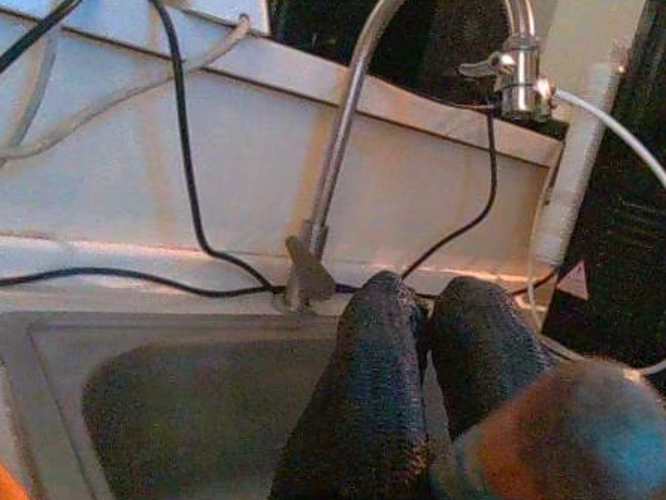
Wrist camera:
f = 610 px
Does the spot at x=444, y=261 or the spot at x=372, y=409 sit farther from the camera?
the spot at x=444, y=261
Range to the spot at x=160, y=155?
20.8in
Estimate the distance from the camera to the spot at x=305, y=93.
22.2in
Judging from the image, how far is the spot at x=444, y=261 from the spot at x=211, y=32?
16.8in
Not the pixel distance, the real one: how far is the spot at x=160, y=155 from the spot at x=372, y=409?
19.7in
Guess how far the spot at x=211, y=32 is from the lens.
19.3in
